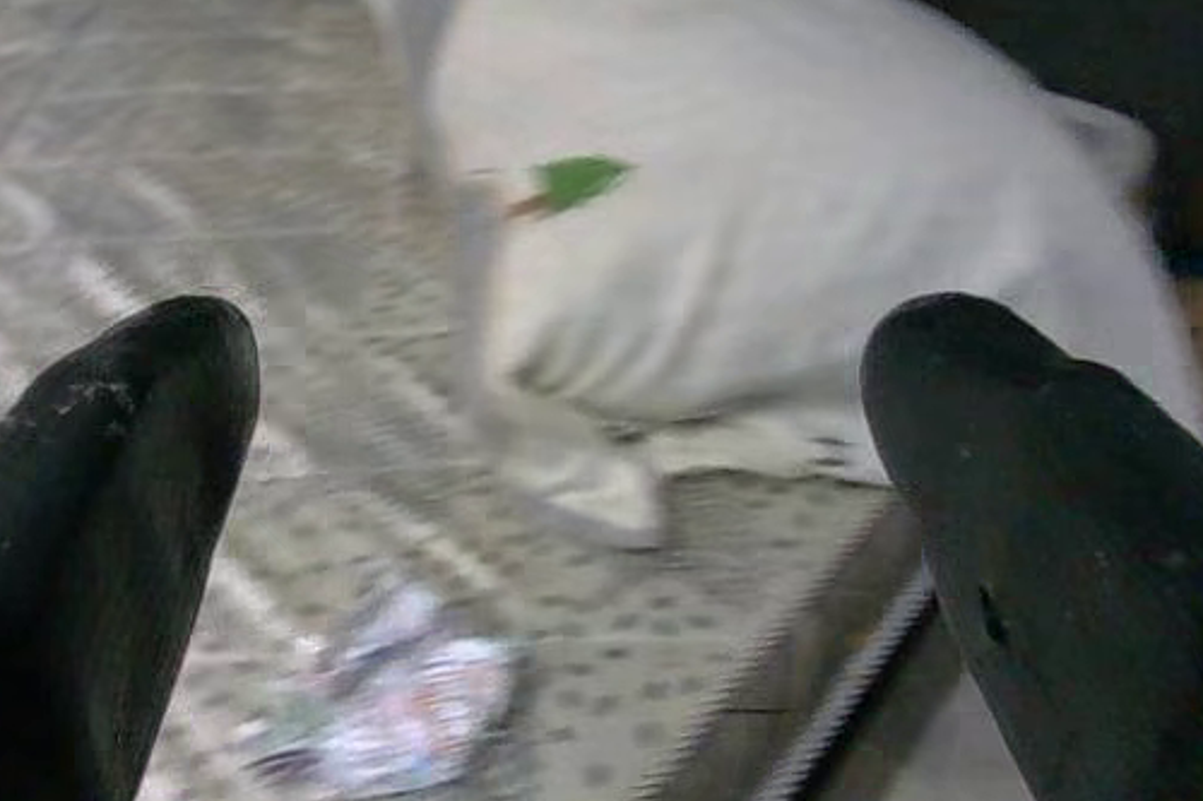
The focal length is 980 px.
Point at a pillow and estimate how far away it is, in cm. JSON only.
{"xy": [708, 145], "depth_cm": 45.7}
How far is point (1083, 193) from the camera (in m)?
0.461
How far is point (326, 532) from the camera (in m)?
0.463
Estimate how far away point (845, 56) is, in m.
0.487
